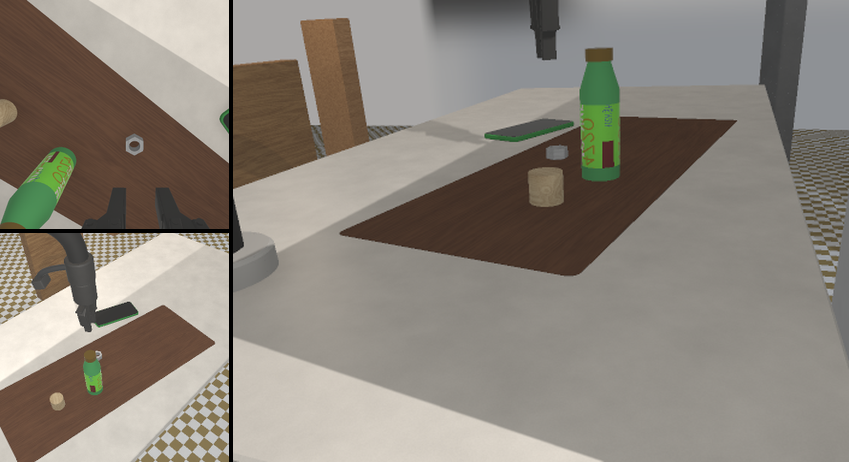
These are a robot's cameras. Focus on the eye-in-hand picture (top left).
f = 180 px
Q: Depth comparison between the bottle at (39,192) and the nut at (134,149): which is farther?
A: The nut.
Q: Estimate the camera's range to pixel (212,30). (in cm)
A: About 22.8 centimeters.
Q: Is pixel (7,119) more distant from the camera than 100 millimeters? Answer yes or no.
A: Yes.
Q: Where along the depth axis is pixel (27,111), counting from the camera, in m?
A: About 0.268 meters.
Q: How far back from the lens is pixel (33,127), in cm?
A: About 27.4 centimeters.
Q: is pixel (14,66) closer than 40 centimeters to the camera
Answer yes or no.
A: Yes.
